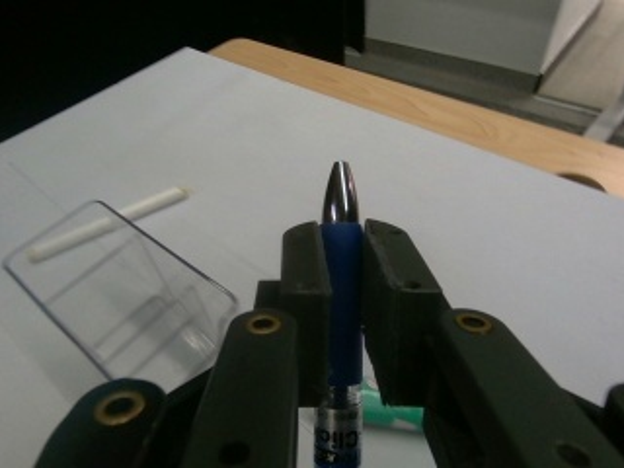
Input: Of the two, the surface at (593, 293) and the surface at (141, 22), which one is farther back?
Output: surface at (141, 22)
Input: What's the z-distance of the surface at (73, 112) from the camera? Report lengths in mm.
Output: 529
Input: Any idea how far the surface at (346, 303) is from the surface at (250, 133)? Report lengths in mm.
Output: 395
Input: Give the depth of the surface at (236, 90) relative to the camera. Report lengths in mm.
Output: 527
